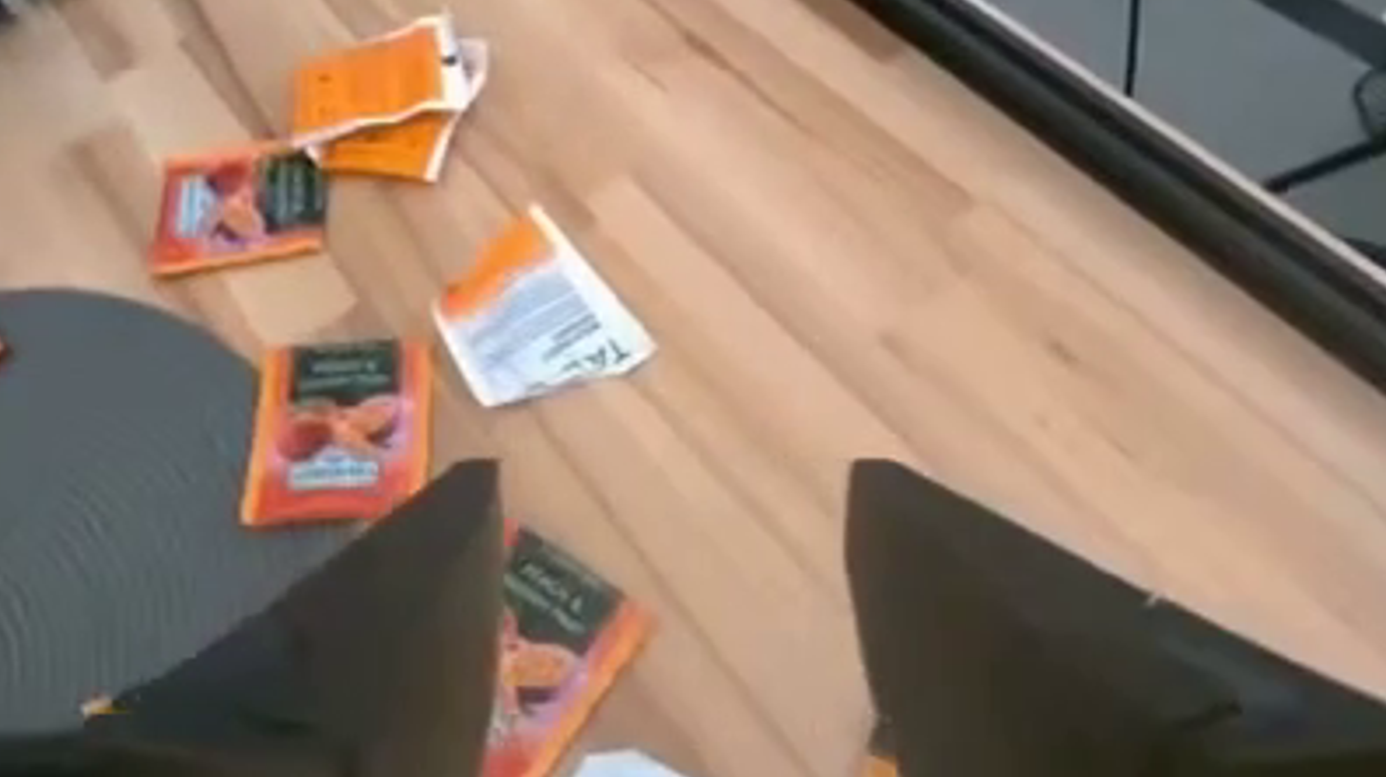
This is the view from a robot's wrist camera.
Can you estimate how wide the orange tea sachet seen at (344, 418) actually is? Measure in mm. About 65 mm
What's the depth to the orange tea sachet seen at (344, 418)? Measure in mm. About 423 mm
